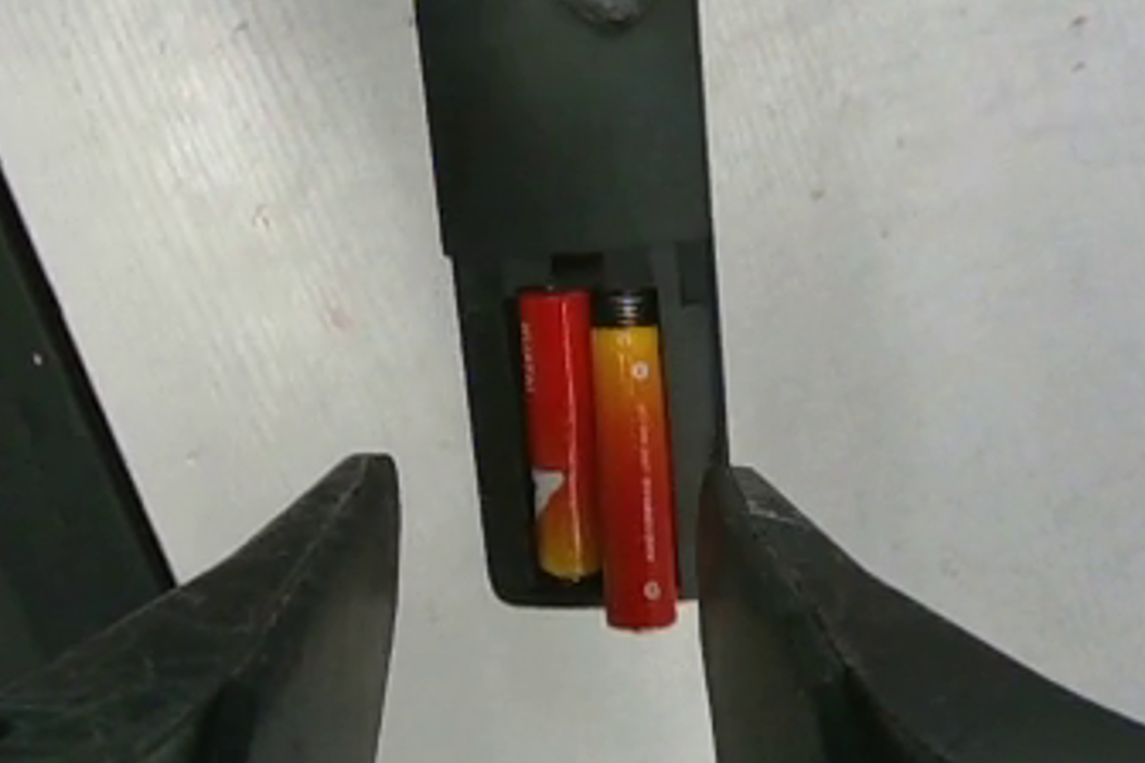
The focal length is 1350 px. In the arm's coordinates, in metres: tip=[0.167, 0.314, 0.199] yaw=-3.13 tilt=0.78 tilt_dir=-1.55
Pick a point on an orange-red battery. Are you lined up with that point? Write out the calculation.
Orange-red battery: at (550, 318)
Going straight down, the gripper lands at: (547, 430)
Gap right in the image ≈ 0.000 m
Gap up in the image ≈ 0.016 m
Image right, in the arm's axes = (cos(yaw), sin(yaw)) = (cos(-3.13), sin(-3.13)) = (-1.000, -0.012)
Image up, in the arm's axes = (-sin(yaw), cos(yaw)) = (0.012, -1.000)
Move = gap right · image right + gap up · image up = 0.000 · (-1.000, -0.012) + 0.016 · (0.012, -1.000) = (0.000, -0.016) m
New position = tip + move = (0.167, 0.314) + (0.000, -0.016) = (0.167, 0.298) m
Length of the move = √(0.000² + (-0.016)²) = 0.016 m
Lined up (within 0.02 m)? 0.016 < 0.02, so yes
